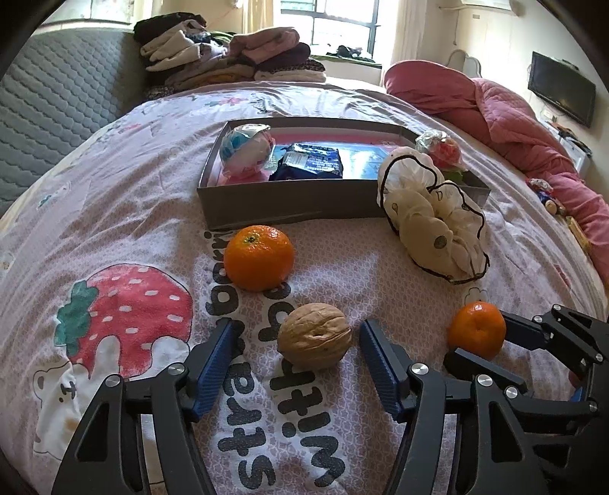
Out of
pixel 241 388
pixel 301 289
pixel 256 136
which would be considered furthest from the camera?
pixel 256 136

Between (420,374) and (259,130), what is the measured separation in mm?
224

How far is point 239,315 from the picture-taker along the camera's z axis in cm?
12.1

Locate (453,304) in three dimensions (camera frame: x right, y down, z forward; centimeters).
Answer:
(10.3, 2.9, 13.3)

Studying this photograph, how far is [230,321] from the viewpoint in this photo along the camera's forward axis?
0.110 m

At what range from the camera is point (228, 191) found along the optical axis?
0.513 ft

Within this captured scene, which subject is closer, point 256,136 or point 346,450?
point 346,450

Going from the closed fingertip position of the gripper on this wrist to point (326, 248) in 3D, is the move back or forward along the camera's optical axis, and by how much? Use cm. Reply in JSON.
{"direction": "forward", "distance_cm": 3.0}

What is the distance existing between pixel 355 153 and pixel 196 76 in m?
1.167

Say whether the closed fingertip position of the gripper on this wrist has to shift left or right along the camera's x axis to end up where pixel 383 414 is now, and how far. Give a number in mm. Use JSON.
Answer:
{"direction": "right", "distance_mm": 40}

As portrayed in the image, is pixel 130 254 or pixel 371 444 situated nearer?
pixel 371 444

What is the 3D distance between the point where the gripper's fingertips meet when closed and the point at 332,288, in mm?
27

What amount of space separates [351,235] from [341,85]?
3.700ft

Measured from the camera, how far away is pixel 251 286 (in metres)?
0.128

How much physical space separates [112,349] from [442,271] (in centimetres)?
20.8

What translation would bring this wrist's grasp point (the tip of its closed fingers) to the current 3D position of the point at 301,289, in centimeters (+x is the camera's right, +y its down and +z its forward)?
(0.1, -1.8, 0.3)

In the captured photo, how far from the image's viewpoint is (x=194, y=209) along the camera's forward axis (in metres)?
0.190

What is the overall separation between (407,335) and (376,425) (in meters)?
0.055

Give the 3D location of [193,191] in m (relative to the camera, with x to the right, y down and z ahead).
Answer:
(-0.106, -0.069, 0.207)

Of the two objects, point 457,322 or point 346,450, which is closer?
point 346,450

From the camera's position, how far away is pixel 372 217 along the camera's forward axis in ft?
0.626

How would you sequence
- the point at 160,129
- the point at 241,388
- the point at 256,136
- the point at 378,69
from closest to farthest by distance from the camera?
the point at 241,388
the point at 256,136
the point at 160,129
the point at 378,69

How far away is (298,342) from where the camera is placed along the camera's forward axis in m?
0.098

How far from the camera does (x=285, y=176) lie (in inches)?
7.54

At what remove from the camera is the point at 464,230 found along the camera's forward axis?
0.142 m

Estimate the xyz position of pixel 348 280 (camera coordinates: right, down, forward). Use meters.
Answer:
(0.029, 0.012, 0.141)

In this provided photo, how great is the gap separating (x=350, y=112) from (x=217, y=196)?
474 mm
